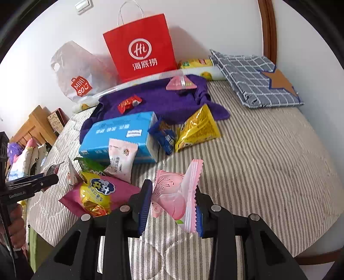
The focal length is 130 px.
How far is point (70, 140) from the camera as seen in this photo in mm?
365

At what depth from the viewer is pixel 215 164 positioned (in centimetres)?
21.0

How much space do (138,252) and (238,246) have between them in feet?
0.46

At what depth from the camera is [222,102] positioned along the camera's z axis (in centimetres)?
31.7

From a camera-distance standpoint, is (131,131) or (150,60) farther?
(150,60)

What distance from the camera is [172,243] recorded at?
147mm

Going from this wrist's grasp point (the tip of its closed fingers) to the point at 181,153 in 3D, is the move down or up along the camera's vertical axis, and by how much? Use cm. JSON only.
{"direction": "up", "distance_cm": 3.1}

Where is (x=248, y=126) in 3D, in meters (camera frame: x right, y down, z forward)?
(0.170, -0.052, 0.249)

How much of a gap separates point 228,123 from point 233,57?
352 millimetres

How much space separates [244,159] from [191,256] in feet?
0.57

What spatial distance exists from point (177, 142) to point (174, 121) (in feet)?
0.21

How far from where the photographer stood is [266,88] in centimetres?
28.6

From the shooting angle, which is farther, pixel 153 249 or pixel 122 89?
pixel 122 89

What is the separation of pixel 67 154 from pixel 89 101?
0.25 metres

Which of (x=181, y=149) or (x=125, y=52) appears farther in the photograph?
(x=125, y=52)

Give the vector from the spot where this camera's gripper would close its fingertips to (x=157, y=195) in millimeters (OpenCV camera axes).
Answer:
(-11, 2, -23)

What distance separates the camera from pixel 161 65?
410mm

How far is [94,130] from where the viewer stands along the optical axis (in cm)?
24.2

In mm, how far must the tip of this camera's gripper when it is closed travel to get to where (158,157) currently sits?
118

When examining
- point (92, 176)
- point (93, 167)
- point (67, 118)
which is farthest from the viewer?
point (67, 118)

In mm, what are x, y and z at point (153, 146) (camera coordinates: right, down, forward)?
(-28, -6, 221)

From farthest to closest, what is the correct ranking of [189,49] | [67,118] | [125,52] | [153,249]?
[67,118], [189,49], [125,52], [153,249]

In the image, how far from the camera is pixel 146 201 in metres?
0.09

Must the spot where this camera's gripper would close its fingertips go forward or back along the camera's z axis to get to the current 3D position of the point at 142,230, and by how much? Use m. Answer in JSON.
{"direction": "back", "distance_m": 0.061}

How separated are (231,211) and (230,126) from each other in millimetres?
174

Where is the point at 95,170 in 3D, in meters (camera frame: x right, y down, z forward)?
(-0.130, 0.036, 0.205)

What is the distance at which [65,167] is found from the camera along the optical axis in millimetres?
286
